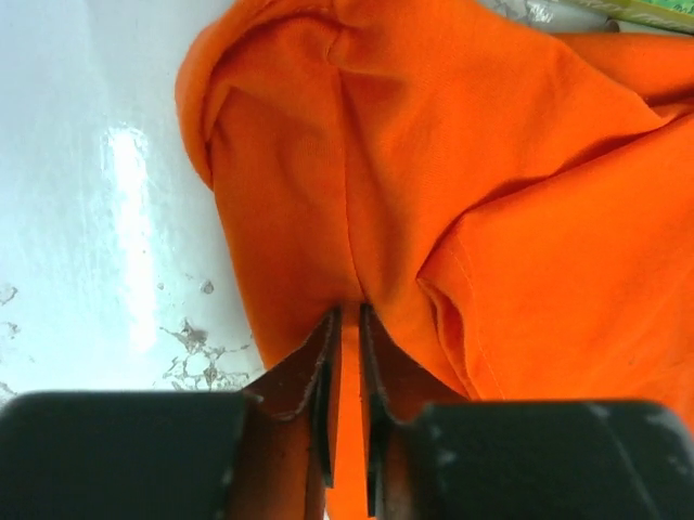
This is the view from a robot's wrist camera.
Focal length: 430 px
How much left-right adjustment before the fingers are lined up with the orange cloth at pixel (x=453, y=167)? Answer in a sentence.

The lateral offset of the orange cloth at pixel (x=453, y=167) from the gripper fingertips is 0.033 metres to the right.

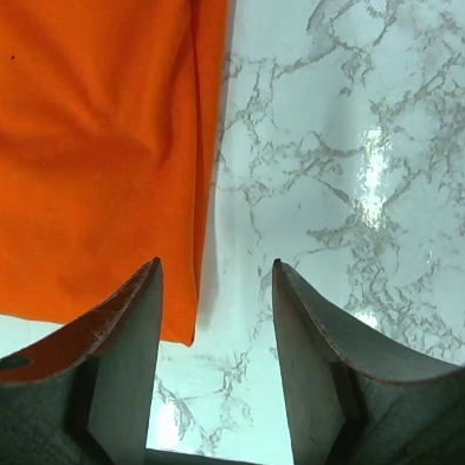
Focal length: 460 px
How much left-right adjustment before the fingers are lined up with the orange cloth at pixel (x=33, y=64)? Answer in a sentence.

The lateral offset of the orange cloth at pixel (x=33, y=64) from the gripper fingertips is 0.068 metres to the left.

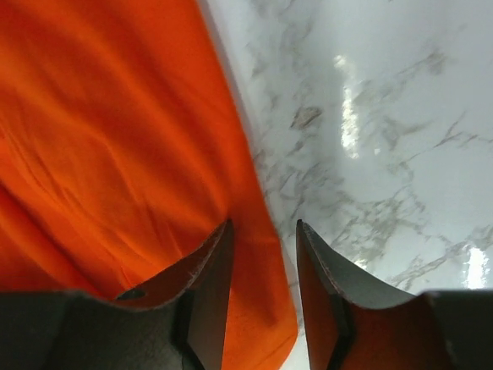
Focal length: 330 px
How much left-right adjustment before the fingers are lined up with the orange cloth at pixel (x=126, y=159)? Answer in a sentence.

The lateral offset of the orange cloth at pixel (x=126, y=159) from the gripper fingertips is 0.057 metres to the left.

